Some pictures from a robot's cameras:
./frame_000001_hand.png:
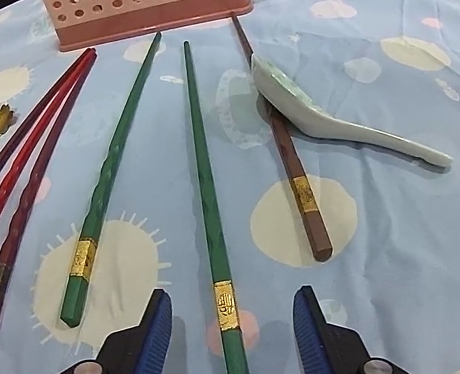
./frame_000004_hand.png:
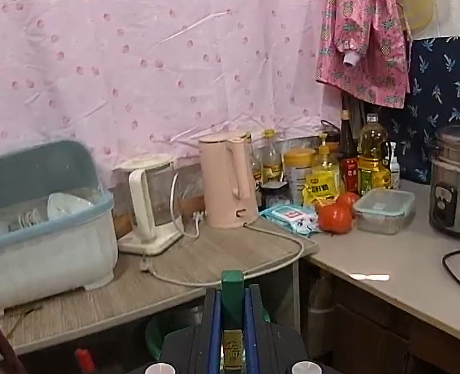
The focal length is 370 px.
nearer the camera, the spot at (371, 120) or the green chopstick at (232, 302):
green chopstick at (232, 302)
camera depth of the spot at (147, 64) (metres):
0.957
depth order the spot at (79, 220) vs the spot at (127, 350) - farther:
spot at (127, 350)
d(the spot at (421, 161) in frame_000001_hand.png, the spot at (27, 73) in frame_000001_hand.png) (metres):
0.318
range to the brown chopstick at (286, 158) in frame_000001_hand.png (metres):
0.178
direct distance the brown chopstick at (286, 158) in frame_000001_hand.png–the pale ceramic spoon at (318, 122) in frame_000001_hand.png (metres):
0.025
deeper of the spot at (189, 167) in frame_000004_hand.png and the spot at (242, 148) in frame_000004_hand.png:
spot at (189, 167) in frame_000004_hand.png
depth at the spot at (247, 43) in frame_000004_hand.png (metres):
1.111
